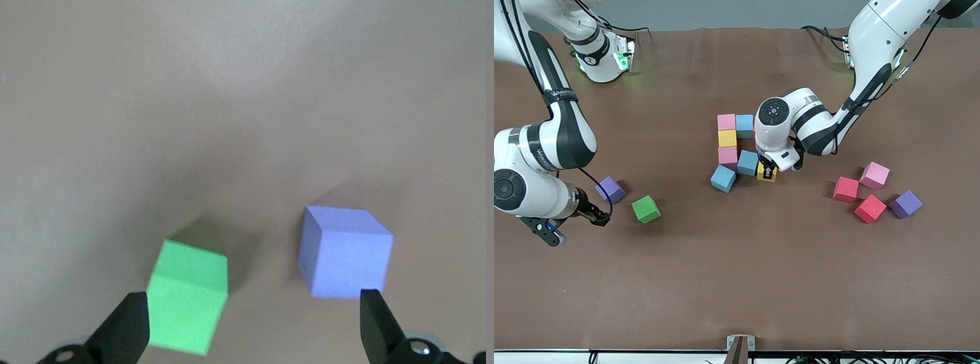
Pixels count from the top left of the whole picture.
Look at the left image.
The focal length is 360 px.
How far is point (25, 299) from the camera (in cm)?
32.2
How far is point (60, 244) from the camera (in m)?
0.315
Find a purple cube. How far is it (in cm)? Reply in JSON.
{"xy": [346, 251], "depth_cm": 28.8}
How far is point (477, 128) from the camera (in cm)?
34.2
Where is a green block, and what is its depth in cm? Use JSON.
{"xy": [188, 299], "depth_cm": 27.7}
